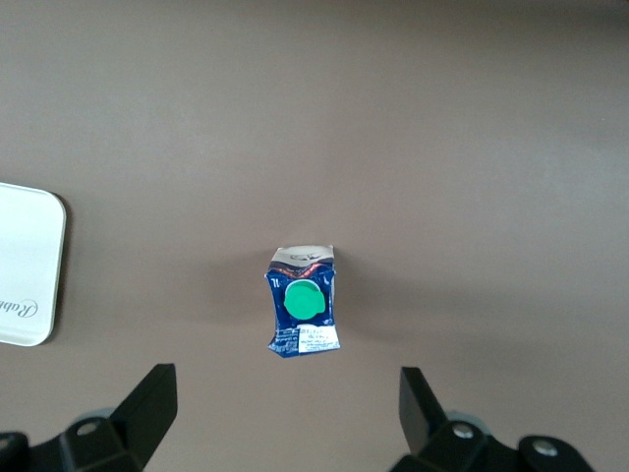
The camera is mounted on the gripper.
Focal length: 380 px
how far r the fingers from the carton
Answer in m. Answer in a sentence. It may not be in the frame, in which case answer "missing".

Measured from the fingertips, the carton is 0.166 meters away.

